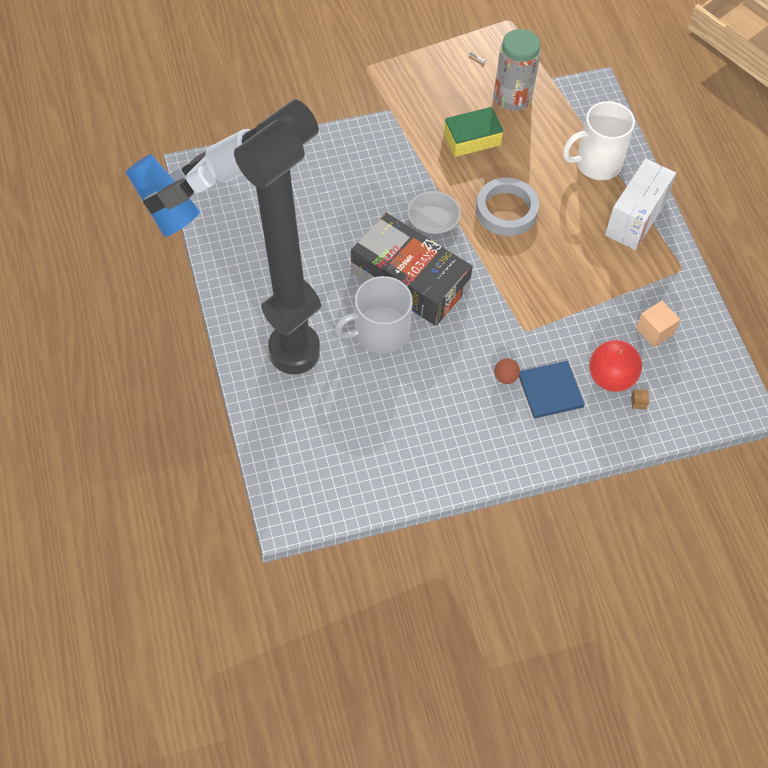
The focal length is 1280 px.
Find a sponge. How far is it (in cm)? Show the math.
Location: (473, 131)
Edge pixels: (446, 138), (500, 124)
Apparent span = √((500 − 446)² + (138 − 124)²) = 56 px
Real span ≈ 9.5 cm
Distance from the camera = focal length × real span / apparent span = 1280 × 9.5 / 56 = 217.1 cm
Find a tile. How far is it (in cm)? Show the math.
Location: (551, 389)
Edge pixels: (525, 395), (576, 383)
Apparent span = √((576 − 525)² + (395 − 383)²) = 52 px
Real span ≈ 8.3 cm
Distance from the camera = focal length × real span / apparent span = 1280 × 8.3 / 52 = 204.3 cm
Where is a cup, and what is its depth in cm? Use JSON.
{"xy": [154, 182], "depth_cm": 195.3}
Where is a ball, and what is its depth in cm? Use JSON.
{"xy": [507, 371], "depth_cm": 195.4}
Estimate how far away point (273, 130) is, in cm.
158.6
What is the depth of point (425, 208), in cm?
214.3
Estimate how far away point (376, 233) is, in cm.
204.1
